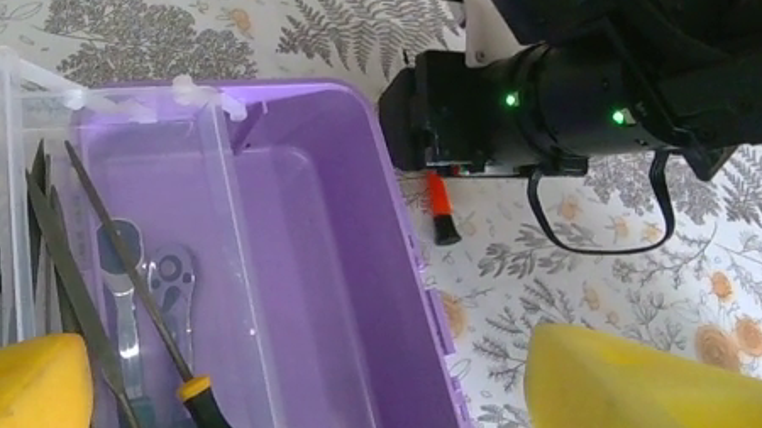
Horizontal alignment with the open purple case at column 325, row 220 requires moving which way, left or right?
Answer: right
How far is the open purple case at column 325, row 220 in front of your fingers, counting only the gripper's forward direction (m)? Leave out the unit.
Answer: 0.256
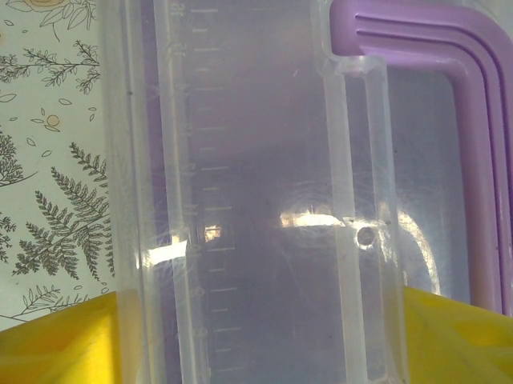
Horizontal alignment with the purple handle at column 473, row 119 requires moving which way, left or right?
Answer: right
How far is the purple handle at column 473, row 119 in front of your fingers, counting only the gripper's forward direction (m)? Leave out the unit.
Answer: 0.136
